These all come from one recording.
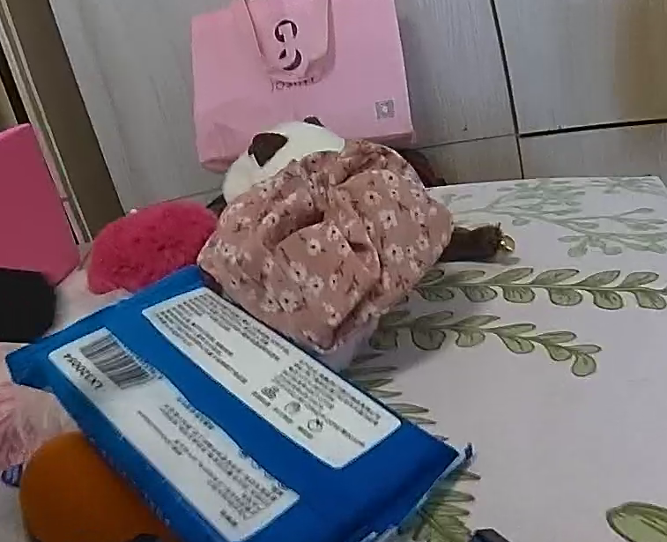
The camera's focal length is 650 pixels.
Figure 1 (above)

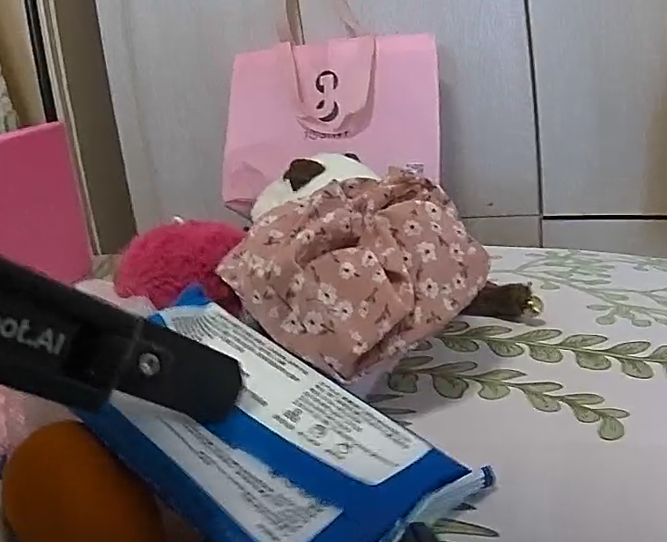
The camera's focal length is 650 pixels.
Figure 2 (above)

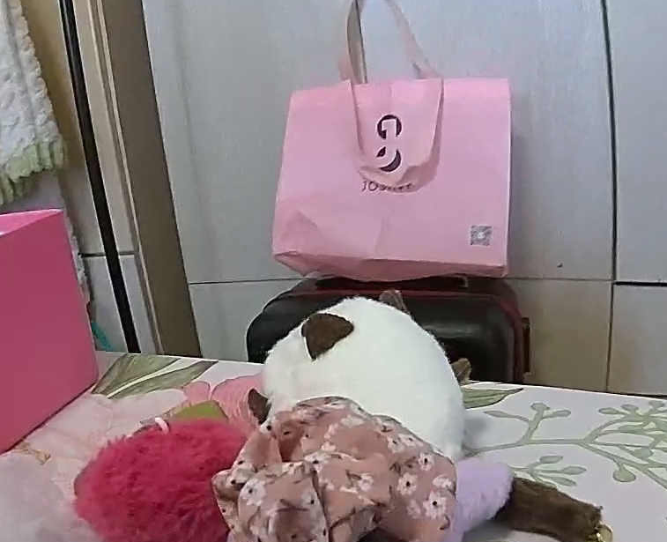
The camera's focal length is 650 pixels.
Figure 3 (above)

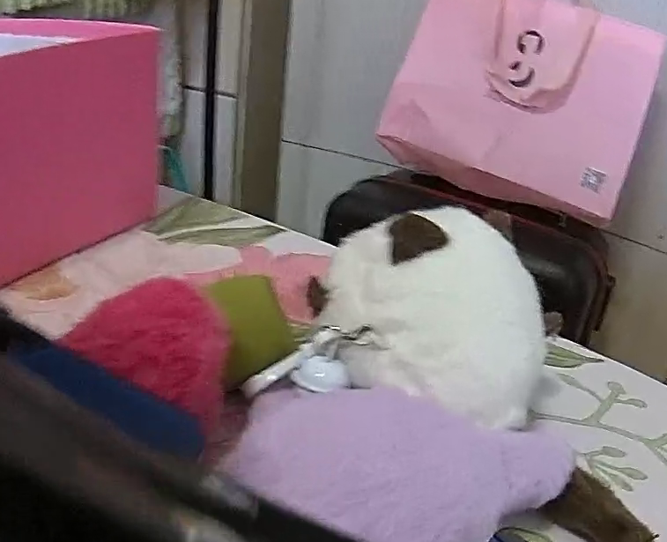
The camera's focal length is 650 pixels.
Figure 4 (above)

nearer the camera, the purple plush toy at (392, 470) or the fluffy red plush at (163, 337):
The purple plush toy
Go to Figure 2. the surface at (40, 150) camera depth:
39.4 centimetres
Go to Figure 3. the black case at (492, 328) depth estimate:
78.7 centimetres
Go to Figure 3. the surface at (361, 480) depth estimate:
12.4 centimetres
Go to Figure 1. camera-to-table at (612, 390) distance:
20.6 centimetres
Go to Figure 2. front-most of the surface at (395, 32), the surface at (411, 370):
The surface at (411, 370)
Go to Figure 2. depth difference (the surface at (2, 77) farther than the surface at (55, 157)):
71.9 centimetres
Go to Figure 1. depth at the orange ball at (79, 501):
17.1 centimetres
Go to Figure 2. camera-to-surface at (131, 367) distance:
12.4 centimetres
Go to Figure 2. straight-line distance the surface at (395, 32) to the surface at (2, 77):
73.6 centimetres
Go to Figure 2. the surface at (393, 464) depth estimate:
15.2 centimetres
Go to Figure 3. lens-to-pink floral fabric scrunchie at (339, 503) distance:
11.7 centimetres
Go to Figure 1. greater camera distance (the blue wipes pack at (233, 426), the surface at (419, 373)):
The surface at (419, 373)
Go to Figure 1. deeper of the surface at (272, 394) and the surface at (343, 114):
The surface at (343, 114)
